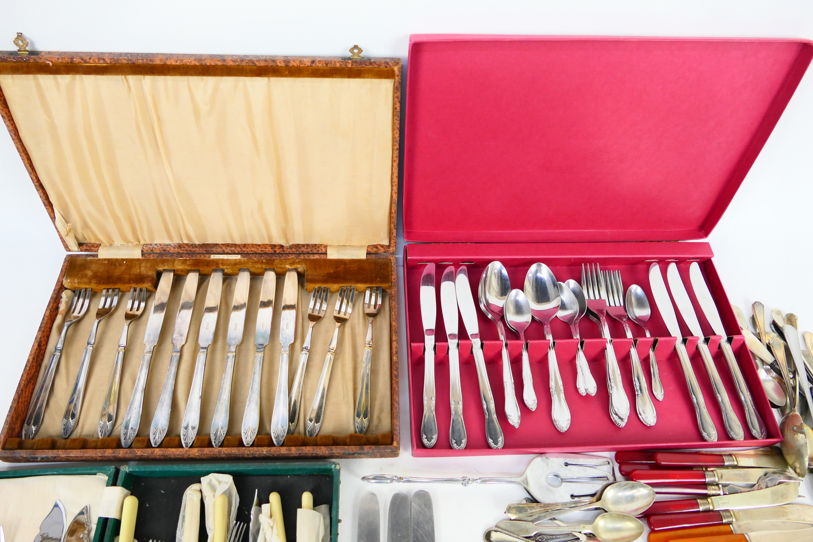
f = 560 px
How far off is the stainless steel blade located at x=210, y=309 from whoever took this picture? (in millimetres) Roughly is fine. Use a full sentence.
From the viewpoint of this photo, the stainless steel blade located at x=210, y=309 is 646 mm away.

How far from the camera would you say the silver plated knife located at x=428, y=354 is? (in millimetres) Roughly is fine. Use a full sentence.
From where the picture was taken, the silver plated knife located at x=428, y=354 is about 611 mm away.

From this vantage point, how far off is the point at x=312, y=331? (in millimetres) Roughly is fine. Tell me briefly.
The point at x=312, y=331 sits 647 mm from the camera.

Can you estimate how far the point at x=312, y=331 is from the stainless steel blade located at x=210, y=309? (in millimetres) Roughly is fine. Use a full sentence.
Going straight from the stainless steel blade located at x=210, y=309 to the point at x=312, y=331 covers 119 mm.

The silver plated knife located at x=428, y=354 and the point at x=575, y=57: distance? (in millimetres) Roughly is fine. Use a full sentence.
The silver plated knife located at x=428, y=354 and the point at x=575, y=57 sit about 339 mm from each other.

Depth reading at the point at x=444, y=21? (in millimetres) Roughly is fine. Use a full sentence.
From the lens, the point at x=444, y=21 is about 540 mm away.

what's the real distance the point at x=600, y=27 to the point at x=444, y=21
(in millimetres) Roughly is fine. Use a full sentence.
The distance of the point at x=600, y=27 from the point at x=444, y=21 is about 153 mm.

